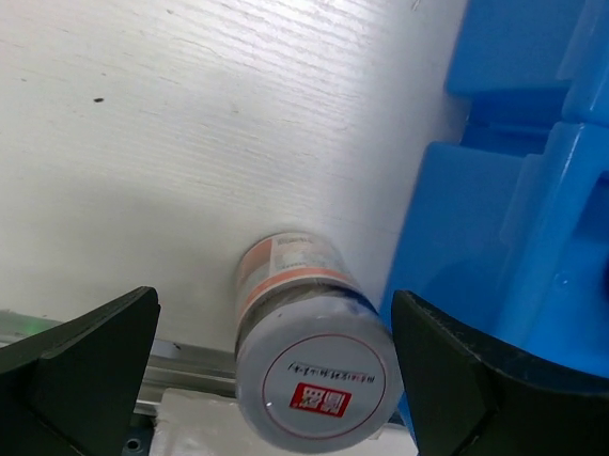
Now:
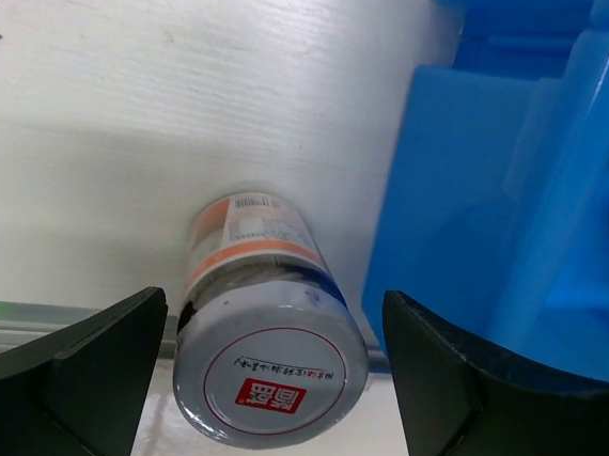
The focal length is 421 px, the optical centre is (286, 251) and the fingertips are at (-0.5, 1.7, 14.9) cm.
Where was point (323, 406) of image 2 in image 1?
[366, 410]
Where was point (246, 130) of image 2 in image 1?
[289, 187]
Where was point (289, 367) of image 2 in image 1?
[335, 371]
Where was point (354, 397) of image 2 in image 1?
[393, 400]
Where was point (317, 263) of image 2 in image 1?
[353, 284]
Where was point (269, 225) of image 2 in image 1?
[309, 257]
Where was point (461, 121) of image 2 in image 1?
[466, 186]
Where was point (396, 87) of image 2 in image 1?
[413, 158]
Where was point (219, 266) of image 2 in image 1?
[269, 290]
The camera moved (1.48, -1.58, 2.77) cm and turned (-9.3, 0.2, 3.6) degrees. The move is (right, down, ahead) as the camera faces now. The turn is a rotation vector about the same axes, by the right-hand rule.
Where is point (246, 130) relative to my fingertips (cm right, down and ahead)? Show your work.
In image 1: (289, 187)
Lens distortion: small
Corrected for the turn = (289, 187) rotated by (9.3, -0.2, -3.6) degrees = (281, 115)
Shift in x = 281 - 246 = 35 px
Pixels from centre = 281 - 286 = -5 px
Depth = (focal length · move right - pixels from centre · move ahead) / shift = (421 · 1.48 - (-5) · 2.77) / 35 = (623.08 - (-13.85)) / 35 = 636.93 / 35 = 18.2 cm
Right of the camera = (x - centre x) · depth / focal length = (246 - 286) · 18.2 / 421 = -1.7 cm
Down from the camera = (y - centre y) · depth / focal length = (130 - 251) · 18.2 / 421 = -5.2 cm
Offset = (right, down, depth) - fingertips = (-1.7, -5.2, 18.2) - (-0.5, 1.7, 14.9) = (-1.2, -6.9, 3.3) cm
Between the fingers? no
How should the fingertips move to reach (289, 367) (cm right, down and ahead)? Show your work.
In image 1: (335, 371)
Lens distortion: small
Corrected for the turn = (335, 371) rotated by (9.3, -0.2, -3.6) degrees = (337, 297)
Shift in y = 297 - 367 = -70 px
Pixels from centre = 297 - 251 = 46 px
Depth = (focal length · move down - pixels from centre · move ahead) / shift = (421 · (-1.58) - 46 · 2.77) / (-70) = (-665.18 - 127.42) / (-70) = -792.6 / (-70) = 11.3 cm
Right of the camera = (x - centre x) · depth / focal length = (289 - 286) · 11.3 / 421 = 0.1 cm
Down from the camera = (y - centre y) · depth / focal length = (367 - 251) · 11.3 / 421 = 3.1 cm
Offset = (right, down, depth) - fingertips = (0.1, 3.1, 11.3) - (-0.5, 1.7, 14.9) = (0.6, 1.4, -3.6) cm
Between the fingers? no
